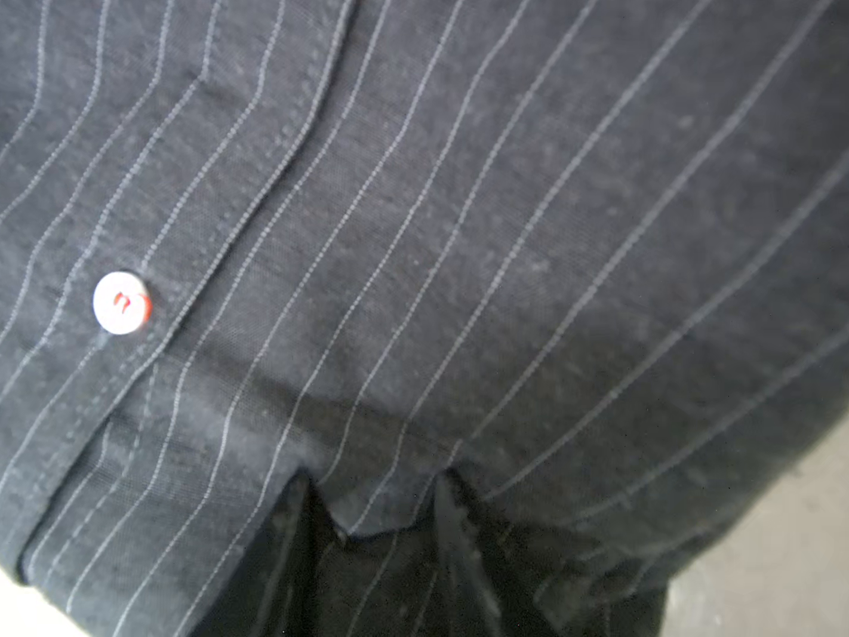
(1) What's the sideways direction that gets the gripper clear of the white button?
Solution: Right
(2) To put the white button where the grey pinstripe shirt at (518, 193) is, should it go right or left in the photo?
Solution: Right
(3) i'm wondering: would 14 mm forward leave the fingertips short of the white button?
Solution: Yes
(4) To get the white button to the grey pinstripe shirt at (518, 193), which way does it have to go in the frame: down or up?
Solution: Up
